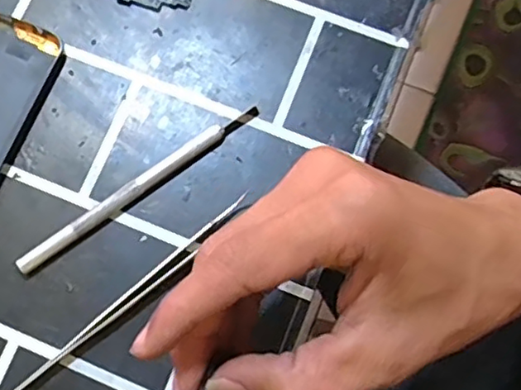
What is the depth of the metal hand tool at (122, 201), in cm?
29.9
